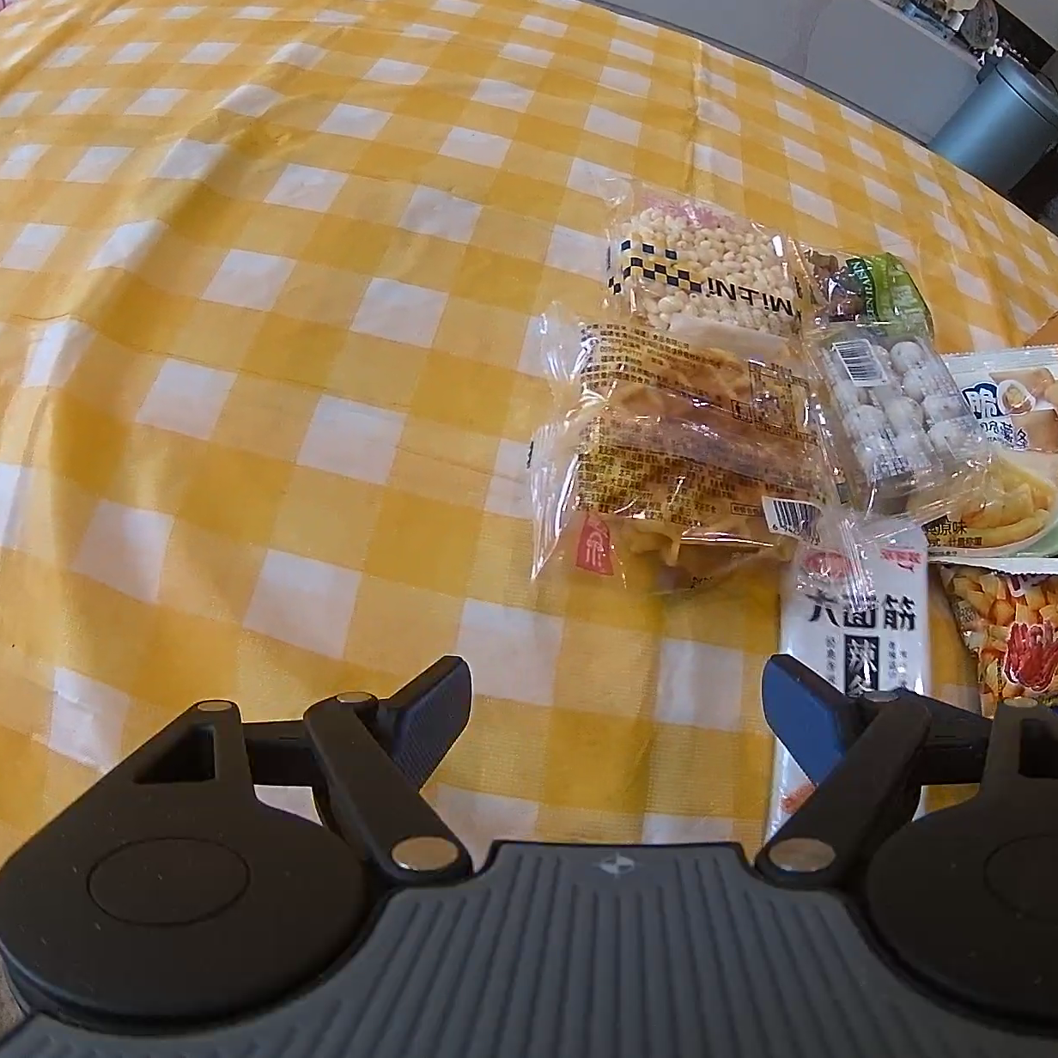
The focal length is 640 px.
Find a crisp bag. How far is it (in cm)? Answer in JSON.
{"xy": [677, 459], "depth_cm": 19.1}
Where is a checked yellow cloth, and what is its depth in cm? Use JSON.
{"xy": [252, 230], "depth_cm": 20.5}
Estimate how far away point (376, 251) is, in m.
0.219
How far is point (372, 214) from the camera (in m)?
0.225
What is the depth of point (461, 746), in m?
0.167
